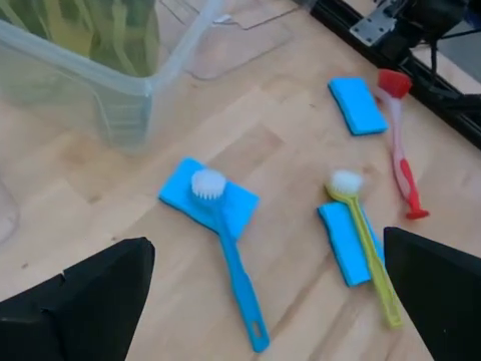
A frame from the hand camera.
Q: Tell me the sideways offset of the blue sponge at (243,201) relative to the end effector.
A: Around 0.2 cm to the left.
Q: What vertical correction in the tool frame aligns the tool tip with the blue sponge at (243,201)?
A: Go 9.5 cm down.
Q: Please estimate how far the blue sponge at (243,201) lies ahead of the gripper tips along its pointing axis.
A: That'd be 25.9 cm.
